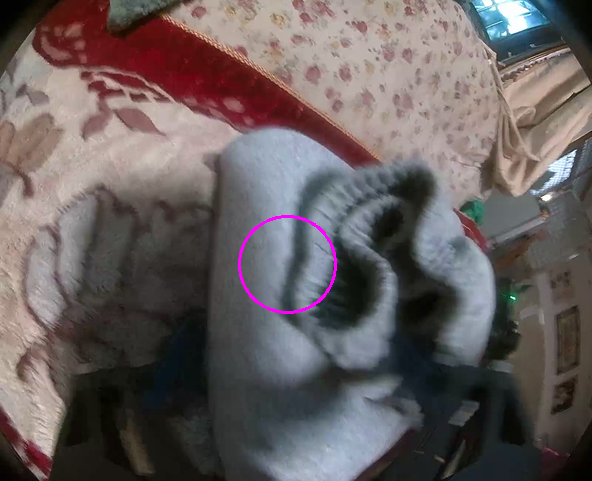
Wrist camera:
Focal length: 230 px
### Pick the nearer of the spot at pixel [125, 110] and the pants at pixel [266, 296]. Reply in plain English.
The pants at pixel [266, 296] is the nearer one.

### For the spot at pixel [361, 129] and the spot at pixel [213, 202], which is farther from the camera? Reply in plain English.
The spot at pixel [361, 129] lies farther out.

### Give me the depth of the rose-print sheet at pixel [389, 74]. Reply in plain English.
The rose-print sheet at pixel [389, 74] sits about 0.297 metres away.

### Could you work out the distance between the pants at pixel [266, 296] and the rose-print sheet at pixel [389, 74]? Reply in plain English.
approx 0.438 metres

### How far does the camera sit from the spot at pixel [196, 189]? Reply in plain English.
0.138 metres, roughly.

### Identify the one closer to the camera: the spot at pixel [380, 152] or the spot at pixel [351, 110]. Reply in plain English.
The spot at pixel [351, 110] is closest.

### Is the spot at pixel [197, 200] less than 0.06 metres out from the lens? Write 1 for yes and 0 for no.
0

